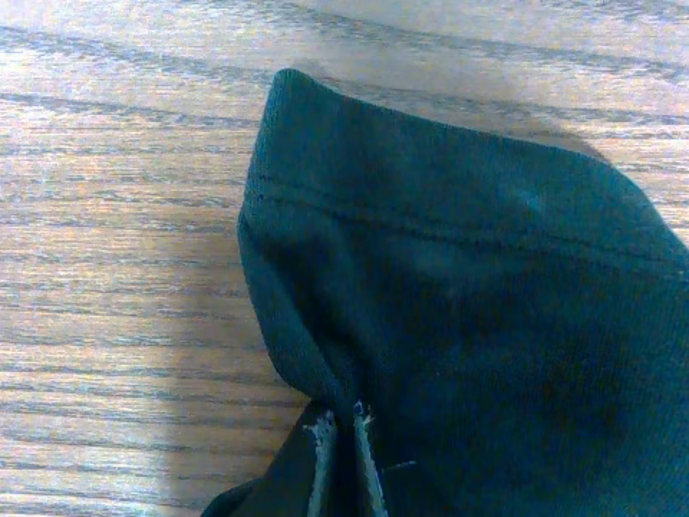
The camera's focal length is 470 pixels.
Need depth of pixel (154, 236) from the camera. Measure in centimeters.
Approximately 10.4 cm.

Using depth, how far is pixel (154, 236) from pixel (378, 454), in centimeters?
Best guess: 6.8 cm.

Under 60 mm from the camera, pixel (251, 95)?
no

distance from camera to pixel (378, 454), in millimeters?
Pixel (378, 454) sits about 68 mm away.

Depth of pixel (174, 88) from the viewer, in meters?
Roughly 0.107 m from the viewpoint.

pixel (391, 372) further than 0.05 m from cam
yes

